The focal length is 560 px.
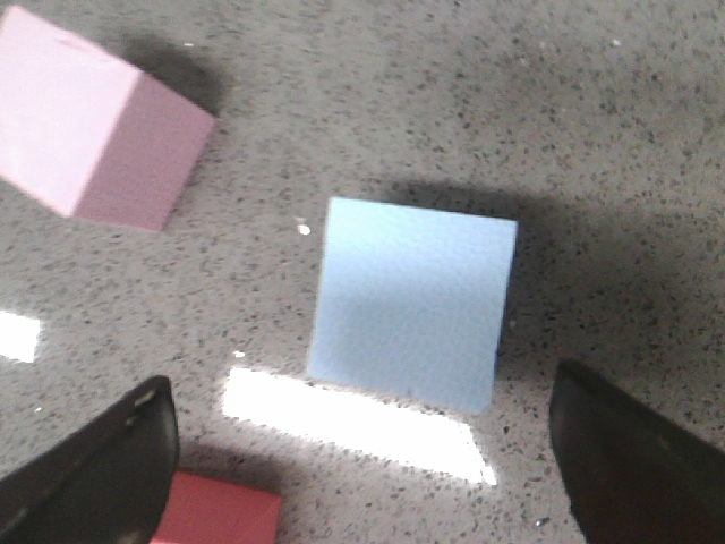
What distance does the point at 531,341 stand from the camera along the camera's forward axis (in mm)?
224

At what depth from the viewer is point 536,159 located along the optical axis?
0.746 ft

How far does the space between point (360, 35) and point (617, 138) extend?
115 millimetres

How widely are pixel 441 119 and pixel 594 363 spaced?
116mm

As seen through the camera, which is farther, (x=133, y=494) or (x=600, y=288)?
(x=600, y=288)

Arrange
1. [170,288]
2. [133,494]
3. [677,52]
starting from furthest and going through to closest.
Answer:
[170,288] > [677,52] > [133,494]

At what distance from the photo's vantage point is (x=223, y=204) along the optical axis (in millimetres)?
254

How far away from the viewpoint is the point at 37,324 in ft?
0.891

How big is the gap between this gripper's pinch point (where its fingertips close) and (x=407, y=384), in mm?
56

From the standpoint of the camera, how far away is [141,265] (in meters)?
0.262

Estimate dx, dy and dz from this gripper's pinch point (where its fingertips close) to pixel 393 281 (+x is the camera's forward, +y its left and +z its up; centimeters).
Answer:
(5.6, -0.8, 2.5)

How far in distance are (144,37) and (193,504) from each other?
207mm

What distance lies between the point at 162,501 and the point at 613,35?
22.6 centimetres

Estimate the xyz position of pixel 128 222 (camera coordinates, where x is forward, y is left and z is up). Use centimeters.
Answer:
(23.4, 9.6, 1.5)

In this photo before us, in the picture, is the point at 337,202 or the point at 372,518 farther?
the point at 372,518

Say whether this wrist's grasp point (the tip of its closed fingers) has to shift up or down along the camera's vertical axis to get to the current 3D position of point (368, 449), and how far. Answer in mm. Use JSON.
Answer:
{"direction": "down", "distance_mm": 48}

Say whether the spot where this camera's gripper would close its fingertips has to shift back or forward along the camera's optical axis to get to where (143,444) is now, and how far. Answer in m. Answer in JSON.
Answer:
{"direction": "back", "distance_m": 0.019}

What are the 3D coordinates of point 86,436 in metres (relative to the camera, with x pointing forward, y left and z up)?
(0.089, 0.043, -0.028)

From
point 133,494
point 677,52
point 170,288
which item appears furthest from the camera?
point 170,288

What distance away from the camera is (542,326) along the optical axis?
0.224 metres

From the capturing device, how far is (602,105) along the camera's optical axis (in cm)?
22.3

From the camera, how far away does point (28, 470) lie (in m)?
0.080

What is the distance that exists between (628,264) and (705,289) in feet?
0.093

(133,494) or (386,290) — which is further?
(386,290)

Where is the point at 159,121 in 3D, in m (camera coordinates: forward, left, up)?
(0.219, 0.078, 0.053)

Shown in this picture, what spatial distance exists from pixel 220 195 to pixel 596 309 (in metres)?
0.168

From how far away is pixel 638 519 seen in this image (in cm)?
8.4
